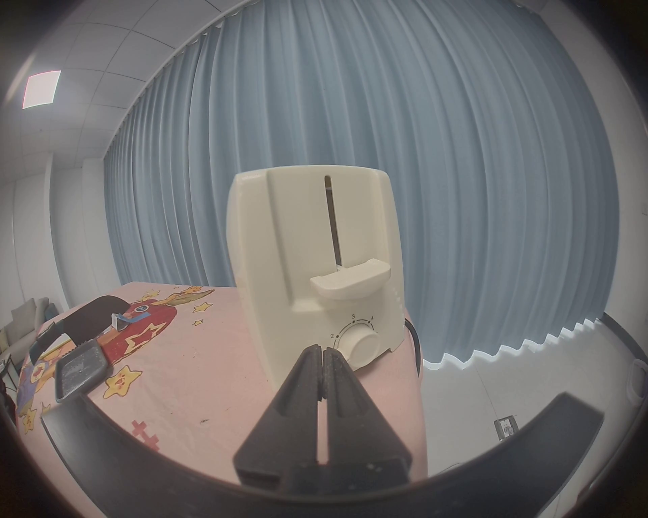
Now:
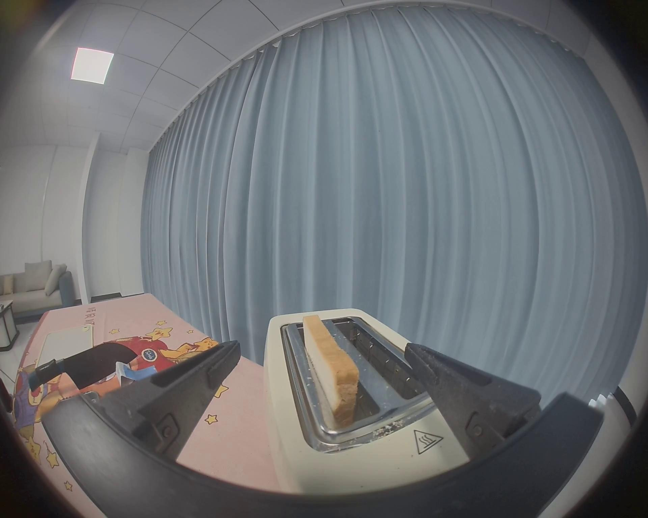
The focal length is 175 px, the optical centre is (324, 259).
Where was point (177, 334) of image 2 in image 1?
[164, 292]
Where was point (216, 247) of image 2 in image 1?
[188, 227]
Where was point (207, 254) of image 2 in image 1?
[180, 237]
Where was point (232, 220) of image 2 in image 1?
[198, 196]
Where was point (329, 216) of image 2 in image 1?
hidden
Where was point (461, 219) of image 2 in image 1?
[406, 153]
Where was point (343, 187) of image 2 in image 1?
[295, 143]
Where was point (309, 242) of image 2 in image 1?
hidden
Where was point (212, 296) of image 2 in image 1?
[193, 277]
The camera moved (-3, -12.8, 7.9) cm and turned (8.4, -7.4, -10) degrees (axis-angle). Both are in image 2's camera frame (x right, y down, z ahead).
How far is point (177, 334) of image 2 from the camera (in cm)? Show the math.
Match in image 1: (164, 292)
Lens distortion: too large to triangulate
Depth by eye: about 37.7 cm
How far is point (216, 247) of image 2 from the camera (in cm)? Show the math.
Match in image 1: (188, 227)
Lens distortion: too large to triangulate
Depth by eye: about 108.6 cm
